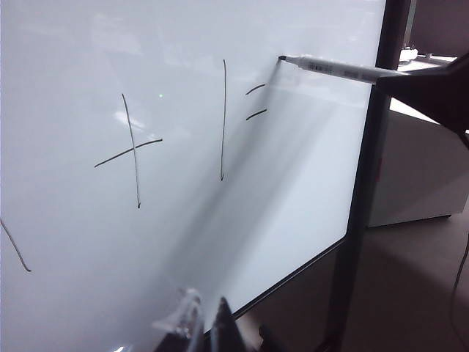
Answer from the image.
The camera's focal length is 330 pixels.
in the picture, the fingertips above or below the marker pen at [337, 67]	below
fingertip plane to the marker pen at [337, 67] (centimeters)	28.1
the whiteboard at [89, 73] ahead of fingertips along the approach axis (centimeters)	18.3
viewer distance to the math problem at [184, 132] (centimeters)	31.3
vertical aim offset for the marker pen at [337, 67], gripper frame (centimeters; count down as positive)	-1.3
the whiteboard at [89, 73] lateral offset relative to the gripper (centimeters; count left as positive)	10.3
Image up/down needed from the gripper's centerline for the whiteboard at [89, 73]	up
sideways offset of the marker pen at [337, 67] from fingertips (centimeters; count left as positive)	-10.3
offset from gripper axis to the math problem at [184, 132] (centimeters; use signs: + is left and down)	[4.6, 3.6]
